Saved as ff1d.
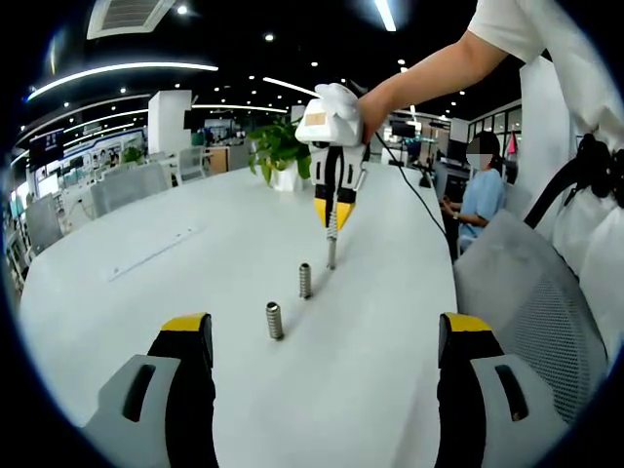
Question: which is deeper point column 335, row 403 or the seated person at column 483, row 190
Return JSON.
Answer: {"answer": "seated person at column 483, row 190"}

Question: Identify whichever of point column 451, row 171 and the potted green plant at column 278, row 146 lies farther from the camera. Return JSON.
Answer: {"answer": "point column 451, row 171"}

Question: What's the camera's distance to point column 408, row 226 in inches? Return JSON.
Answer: {"answer_in": 21.3}

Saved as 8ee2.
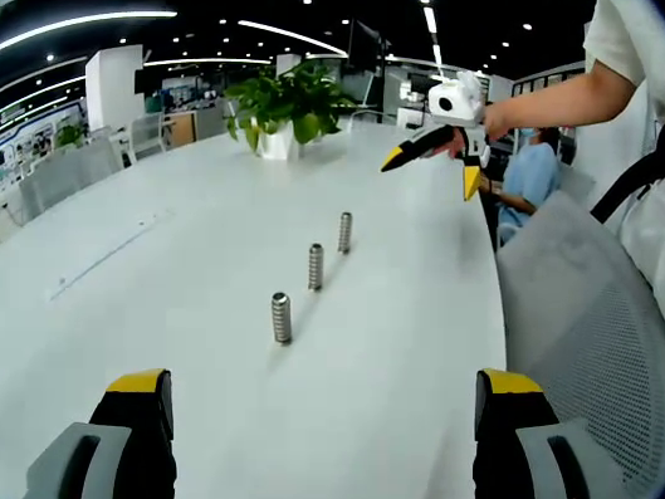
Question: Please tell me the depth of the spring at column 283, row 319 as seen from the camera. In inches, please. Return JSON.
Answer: {"answer_in": 8.7}

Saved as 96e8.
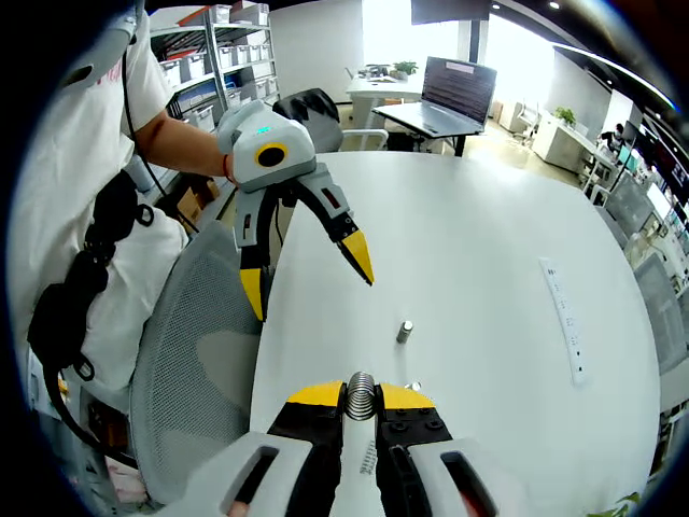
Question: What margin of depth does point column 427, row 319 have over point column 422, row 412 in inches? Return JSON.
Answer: {"answer_in": 10.4}

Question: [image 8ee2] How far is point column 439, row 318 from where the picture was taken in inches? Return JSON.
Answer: {"answer_in": 10.9}

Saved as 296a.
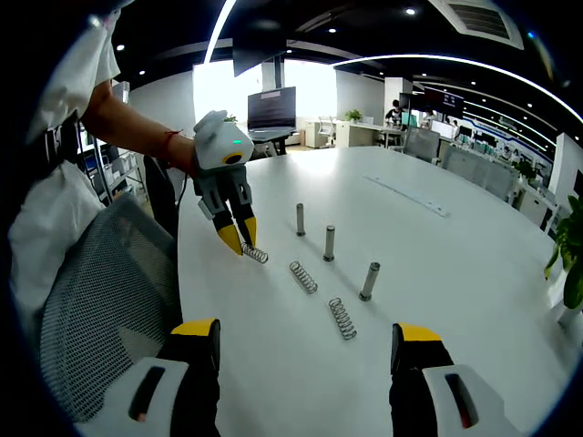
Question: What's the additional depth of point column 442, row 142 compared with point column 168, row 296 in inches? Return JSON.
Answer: {"answer_in": 72.2}

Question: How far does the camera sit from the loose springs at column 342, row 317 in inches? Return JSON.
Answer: {"answer_in": 7.8}

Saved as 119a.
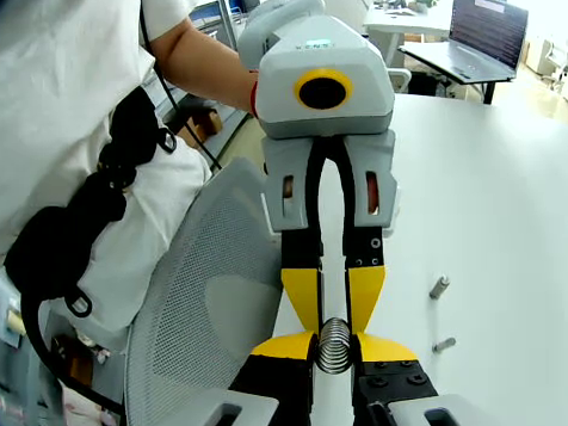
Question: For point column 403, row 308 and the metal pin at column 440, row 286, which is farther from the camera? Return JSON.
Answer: {"answer": "point column 403, row 308"}

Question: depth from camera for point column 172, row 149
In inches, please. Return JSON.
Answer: {"answer_in": 11.6}

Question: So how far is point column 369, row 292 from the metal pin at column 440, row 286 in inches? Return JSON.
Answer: {"answer_in": 8.2}

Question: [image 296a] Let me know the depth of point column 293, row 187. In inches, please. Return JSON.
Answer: {"answer_in": 20.6}

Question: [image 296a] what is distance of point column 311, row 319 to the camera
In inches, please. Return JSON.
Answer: {"answer_in": 8.1}

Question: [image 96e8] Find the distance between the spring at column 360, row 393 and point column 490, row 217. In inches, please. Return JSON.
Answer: {"answer_in": 20.5}

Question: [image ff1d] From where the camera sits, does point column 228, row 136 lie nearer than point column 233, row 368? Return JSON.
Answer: {"answer": false}

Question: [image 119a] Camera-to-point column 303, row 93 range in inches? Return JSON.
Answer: {"answer_in": 4.2}

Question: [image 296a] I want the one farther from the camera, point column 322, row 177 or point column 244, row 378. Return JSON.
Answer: {"answer": "point column 322, row 177"}

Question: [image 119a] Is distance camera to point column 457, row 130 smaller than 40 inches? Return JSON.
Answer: {"answer": true}

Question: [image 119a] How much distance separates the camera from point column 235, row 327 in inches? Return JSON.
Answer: {"answer_in": 13.3}

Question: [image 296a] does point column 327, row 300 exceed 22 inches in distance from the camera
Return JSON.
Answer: {"answer": false}

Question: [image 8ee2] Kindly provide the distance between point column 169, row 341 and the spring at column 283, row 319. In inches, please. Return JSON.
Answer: {"answer_in": 4.9}

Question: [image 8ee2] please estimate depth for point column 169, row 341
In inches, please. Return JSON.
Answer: {"answer_in": 8.6}

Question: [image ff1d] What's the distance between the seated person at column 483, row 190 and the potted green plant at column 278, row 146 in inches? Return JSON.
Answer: {"answer_in": 41.0}

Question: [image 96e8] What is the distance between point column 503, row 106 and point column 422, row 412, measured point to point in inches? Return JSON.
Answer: {"answer_in": 188.8}

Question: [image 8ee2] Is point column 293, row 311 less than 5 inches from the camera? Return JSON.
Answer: {"answer": false}

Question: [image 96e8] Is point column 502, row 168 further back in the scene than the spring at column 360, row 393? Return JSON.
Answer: {"answer": true}

